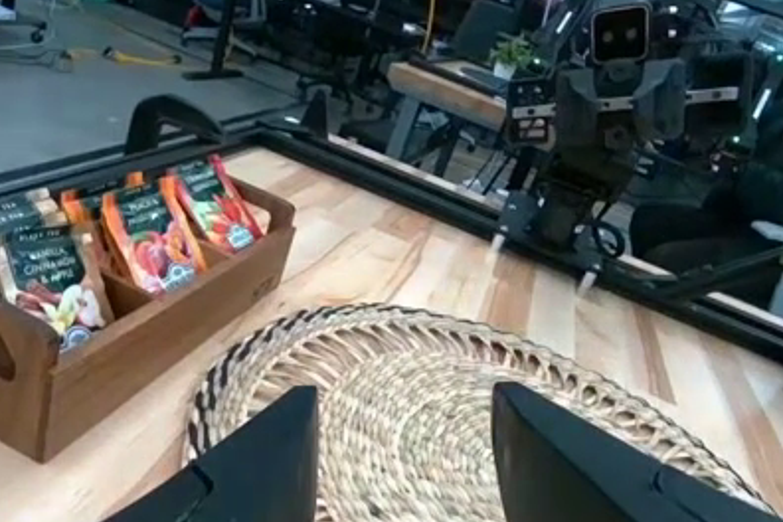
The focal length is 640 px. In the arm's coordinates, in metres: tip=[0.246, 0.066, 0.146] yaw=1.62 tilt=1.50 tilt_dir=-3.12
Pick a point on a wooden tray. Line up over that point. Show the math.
Wooden tray: pixel (34, 394)
Spot straight below the gripper: below the picture
Gap right in the picture ≈ -0.109 m
Gap up in the picture ≈ 0.137 m
Picture right, in the arm's axes = (cos(yaw), sin(yaw)) = (cos(1.62), sin(1.62)) = (-0.049, 0.999)
Picture up, in the arm's axes = (-sin(yaw), cos(yaw)) = (-0.999, -0.049)
Move = gap right × picture right + gap up × picture up = -0.109 × (-0.049, 0.999) + 0.137 × (-0.999, -0.049) = (-0.132, -0.116) m
Goal = tip + move = (0.246, 0.066) + (-0.132, -0.116) = (0.114, -0.050) m
Distance to move = √((-0.132)² + (-0.116)²) = 0.176 m
Already lined up (within 0.02 m)? 0.176 ≥ 0.02, so no
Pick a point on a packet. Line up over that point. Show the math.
Packet: pixel (210, 198)
Spot straight below the gripper: below the picture
Gap right in the picture ≈ -0.084 m
Gap up in the picture ≈ 0.328 m
Picture right, in the arm's axes = (cos(yaw), sin(yaw)) = (cos(1.62), sin(1.62)) = (-0.049, 0.999)
Picture up, in the arm's axes = (-sin(yaw), cos(yaw)) = (-0.999, -0.049)
Move = gap right × picture right + gap up × picture up = -0.084 × (-0.049, 0.999) + 0.328 × (-0.999, -0.049) = (-0.324, -0.100) m
Goal = tip + move = (0.246, 0.066) + (-0.324, -0.100) = (-0.078, -0.034) m
Distance to move = √((-0.324)² + (-0.100)²) = 0.339 m
Already lined up (within 0.02 m)? 0.339 ≥ 0.02, so no
